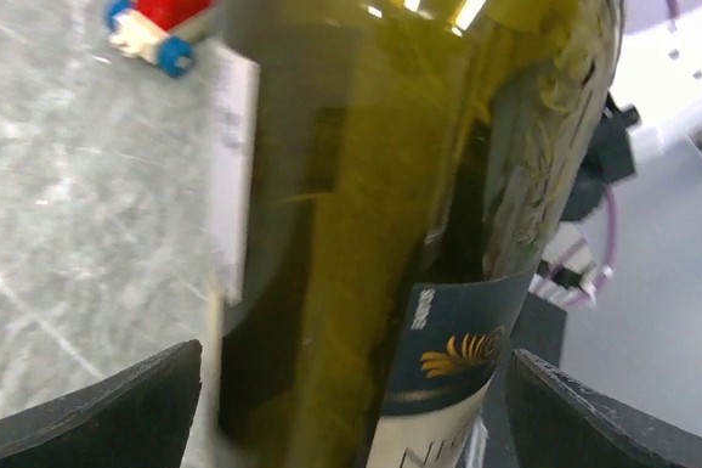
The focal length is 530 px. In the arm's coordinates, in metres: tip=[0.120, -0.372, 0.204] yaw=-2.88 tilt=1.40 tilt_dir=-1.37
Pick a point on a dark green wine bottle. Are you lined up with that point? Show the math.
Dark green wine bottle: pixel (429, 97)
Where the gripper would land if it went straight down: (351, 356)
Gap right in the image ≈ -0.015 m, after correcting for the viewing angle (in raw pixels, the point is right of the landing spot)
Gap up in the image ≈ 0.005 m
Image right, in the arm's axes = (cos(yaw), sin(yaw)) = (cos(-2.88), sin(-2.88)) = (-0.966, -0.259)
Image up, in the arm's axes = (-sin(yaw), cos(yaw)) = (0.259, -0.966)
Move = gap right × image right + gap up × image up = -0.015 × (-0.966, -0.259) + 0.005 × (0.259, -0.966) = (0.016, -0.001) m
New position = tip + move = (0.120, -0.372) + (0.016, -0.001) = (0.136, -0.373) m
Length of the move = √(0.016² + (-0.001)²) = 0.016 m
Lined up (within 0.02 m)? 0.016 < 0.02, so yes
